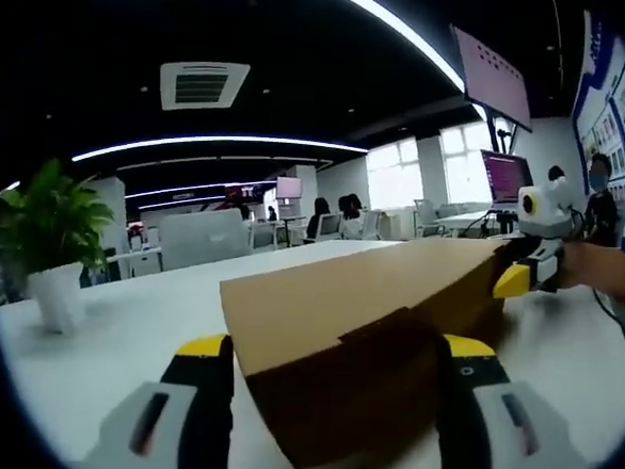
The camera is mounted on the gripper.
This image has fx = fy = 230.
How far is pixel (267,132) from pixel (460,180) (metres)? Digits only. 4.16
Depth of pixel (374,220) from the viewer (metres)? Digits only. 3.17
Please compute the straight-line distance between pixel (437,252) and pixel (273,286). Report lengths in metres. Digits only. 0.17
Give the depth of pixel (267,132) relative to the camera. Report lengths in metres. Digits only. 3.97
